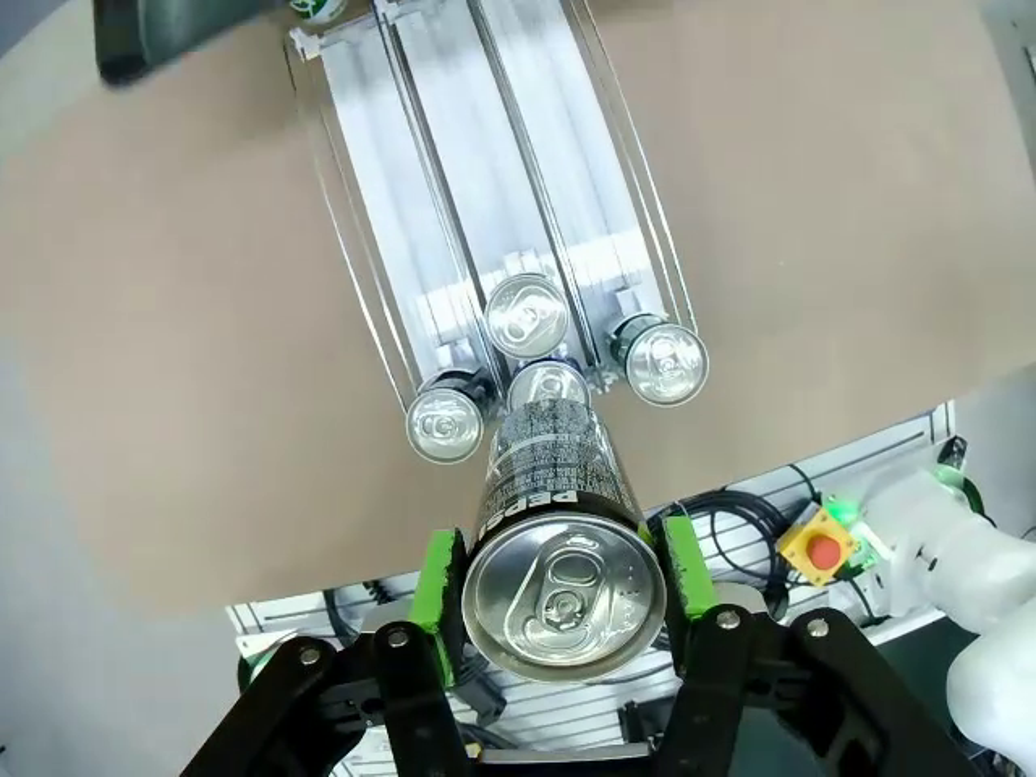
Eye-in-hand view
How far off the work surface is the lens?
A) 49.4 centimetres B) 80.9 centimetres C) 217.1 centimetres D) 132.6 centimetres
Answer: A
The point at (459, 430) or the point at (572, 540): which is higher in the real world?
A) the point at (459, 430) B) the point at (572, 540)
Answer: B
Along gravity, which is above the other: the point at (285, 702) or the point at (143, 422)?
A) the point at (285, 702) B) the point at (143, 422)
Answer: A
